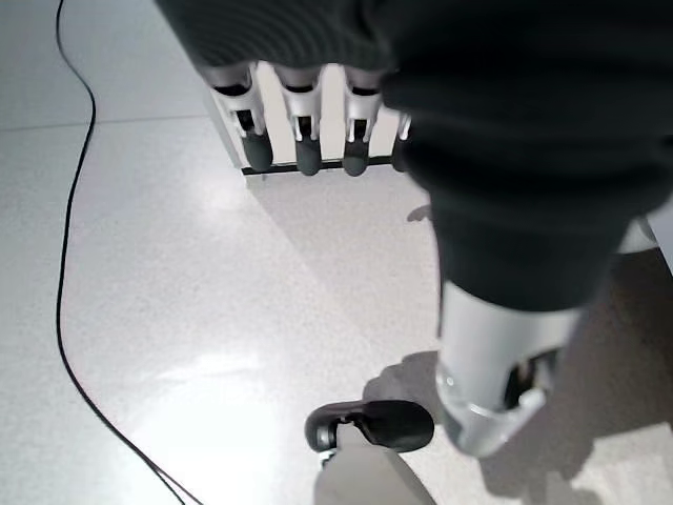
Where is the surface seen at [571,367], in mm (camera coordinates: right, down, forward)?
(341, 126, 466)

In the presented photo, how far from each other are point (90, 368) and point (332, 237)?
0.426 meters

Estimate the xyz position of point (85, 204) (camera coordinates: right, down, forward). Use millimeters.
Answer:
(-440, -133, 583)

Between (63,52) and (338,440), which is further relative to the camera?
(63,52)

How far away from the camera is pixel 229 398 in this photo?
476 millimetres

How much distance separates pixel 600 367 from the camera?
1.519 feet

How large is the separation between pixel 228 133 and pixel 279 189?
0.129m

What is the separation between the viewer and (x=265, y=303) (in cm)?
52.2

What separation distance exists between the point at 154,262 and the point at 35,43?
2.057 feet

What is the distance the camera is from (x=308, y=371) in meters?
0.485

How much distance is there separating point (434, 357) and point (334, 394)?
0.159 m

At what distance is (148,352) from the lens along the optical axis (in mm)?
499

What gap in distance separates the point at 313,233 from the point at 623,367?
19.62 inches

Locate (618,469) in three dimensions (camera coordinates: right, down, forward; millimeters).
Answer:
(366, 244, 416)

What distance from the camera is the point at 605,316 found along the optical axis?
1.604 ft

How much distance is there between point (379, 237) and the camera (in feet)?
1.837

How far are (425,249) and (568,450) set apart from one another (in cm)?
33.5

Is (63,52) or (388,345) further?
(63,52)

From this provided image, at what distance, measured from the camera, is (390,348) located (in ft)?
1.614

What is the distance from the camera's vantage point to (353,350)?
493 mm

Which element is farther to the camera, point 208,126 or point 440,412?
point 208,126
